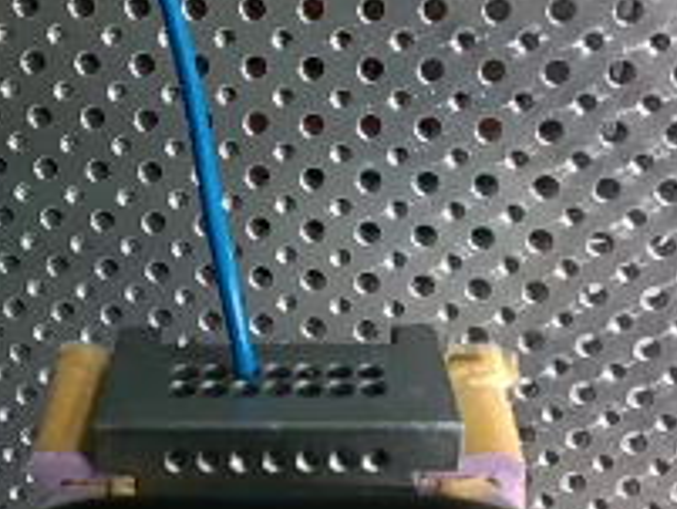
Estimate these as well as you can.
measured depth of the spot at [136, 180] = 0.367m
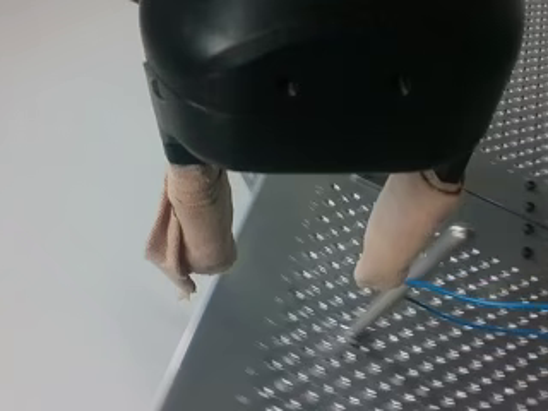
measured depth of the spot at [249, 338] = 0.375m
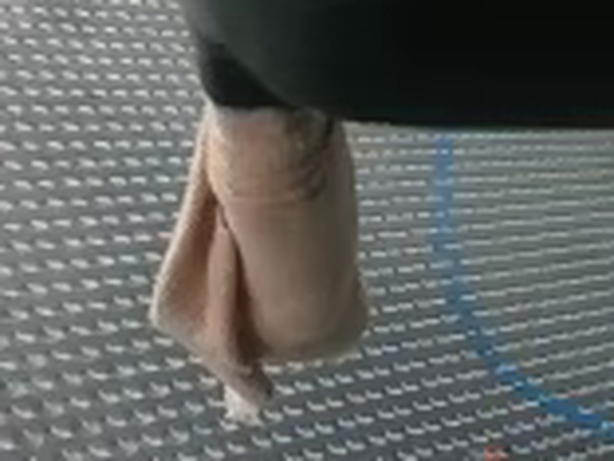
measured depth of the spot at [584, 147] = 0.965m
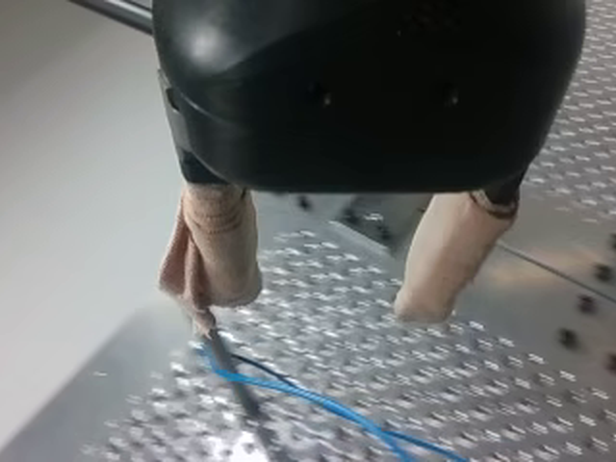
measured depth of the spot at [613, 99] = 0.505m
